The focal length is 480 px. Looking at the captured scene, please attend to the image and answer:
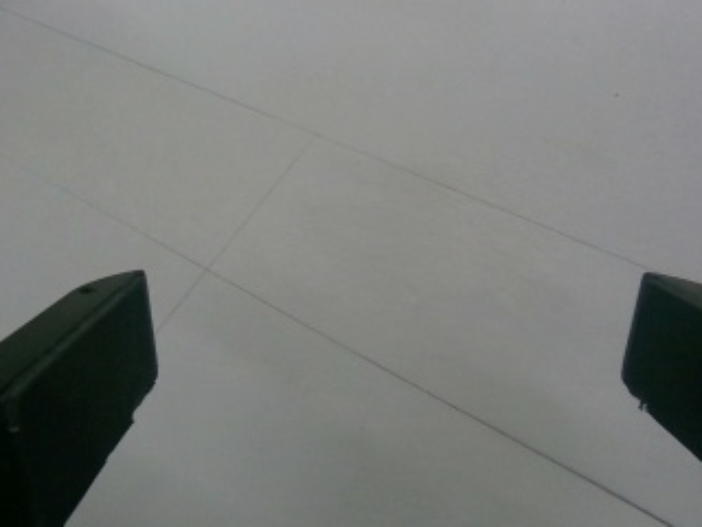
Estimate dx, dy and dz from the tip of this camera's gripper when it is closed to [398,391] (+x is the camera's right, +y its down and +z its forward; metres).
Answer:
(0.011, 0.043, 0.073)

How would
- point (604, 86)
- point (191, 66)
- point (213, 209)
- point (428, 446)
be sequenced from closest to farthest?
1. point (428, 446)
2. point (213, 209)
3. point (604, 86)
4. point (191, 66)

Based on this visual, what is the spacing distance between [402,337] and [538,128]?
134 mm

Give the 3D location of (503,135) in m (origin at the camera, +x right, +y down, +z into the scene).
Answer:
(0.078, -0.066, 0.244)

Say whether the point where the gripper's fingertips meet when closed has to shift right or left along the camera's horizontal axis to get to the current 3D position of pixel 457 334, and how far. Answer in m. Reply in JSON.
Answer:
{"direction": "right", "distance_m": 0.036}

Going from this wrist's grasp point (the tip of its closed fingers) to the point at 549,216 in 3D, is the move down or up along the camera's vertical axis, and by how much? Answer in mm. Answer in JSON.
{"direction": "up", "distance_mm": 28}

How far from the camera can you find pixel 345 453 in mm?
176

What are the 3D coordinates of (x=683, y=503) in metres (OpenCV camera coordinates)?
(0.113, 0.082, 0.163)

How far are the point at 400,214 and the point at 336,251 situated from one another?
0.116 ft

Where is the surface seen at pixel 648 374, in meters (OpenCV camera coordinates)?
(0.055, 0.020, 0.088)

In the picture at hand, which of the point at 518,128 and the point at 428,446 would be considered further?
the point at 518,128

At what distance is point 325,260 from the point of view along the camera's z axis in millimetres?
216

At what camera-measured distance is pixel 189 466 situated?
6.99 inches

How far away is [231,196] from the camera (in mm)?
236

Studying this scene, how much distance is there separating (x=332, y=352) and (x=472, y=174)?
111 mm

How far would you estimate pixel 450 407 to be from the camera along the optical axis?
0.597ft

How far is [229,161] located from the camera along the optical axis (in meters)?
0.25

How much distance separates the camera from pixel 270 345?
0.650 ft

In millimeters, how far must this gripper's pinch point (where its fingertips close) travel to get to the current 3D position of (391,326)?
89

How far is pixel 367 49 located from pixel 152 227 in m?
0.16

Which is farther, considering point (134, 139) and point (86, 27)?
point (86, 27)

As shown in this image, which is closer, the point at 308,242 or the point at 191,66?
the point at 308,242

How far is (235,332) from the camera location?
0.20m

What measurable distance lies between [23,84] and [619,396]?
1.175 feet

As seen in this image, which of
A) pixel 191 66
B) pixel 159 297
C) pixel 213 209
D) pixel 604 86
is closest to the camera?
pixel 159 297

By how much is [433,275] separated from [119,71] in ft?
0.75

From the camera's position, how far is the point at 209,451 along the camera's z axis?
180 millimetres
